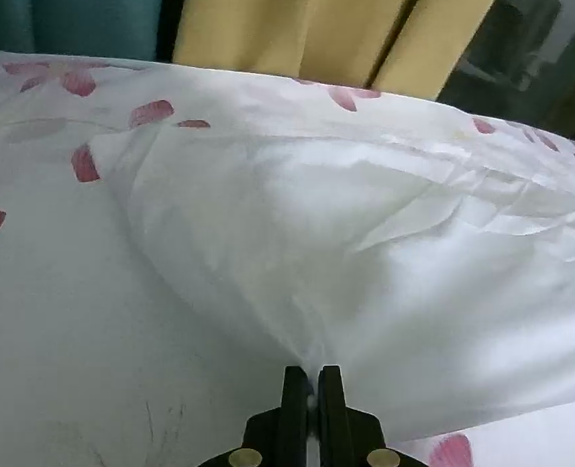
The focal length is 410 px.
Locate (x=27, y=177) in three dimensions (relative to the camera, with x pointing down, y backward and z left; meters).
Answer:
(-0.035, -0.203, 0.148)

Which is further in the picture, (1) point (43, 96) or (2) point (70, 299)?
(1) point (43, 96)

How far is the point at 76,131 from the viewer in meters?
0.24

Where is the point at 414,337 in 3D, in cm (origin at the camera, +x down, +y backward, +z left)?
(4.4, -16.7, -5.4)

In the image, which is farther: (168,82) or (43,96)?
(168,82)

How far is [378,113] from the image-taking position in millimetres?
410

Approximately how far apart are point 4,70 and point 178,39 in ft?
0.53

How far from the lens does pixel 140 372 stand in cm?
14.9

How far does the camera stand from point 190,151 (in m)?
0.23

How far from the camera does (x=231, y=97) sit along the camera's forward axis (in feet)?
1.12

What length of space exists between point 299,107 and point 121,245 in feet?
0.76

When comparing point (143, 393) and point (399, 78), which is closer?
point (143, 393)

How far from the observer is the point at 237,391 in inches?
6.12

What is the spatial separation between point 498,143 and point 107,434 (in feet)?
1.65

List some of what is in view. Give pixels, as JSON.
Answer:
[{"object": "white garment", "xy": [415, 260]}]

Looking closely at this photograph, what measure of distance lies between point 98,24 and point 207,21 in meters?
0.10

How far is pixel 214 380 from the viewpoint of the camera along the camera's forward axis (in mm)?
156

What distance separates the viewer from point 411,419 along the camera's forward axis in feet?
0.48
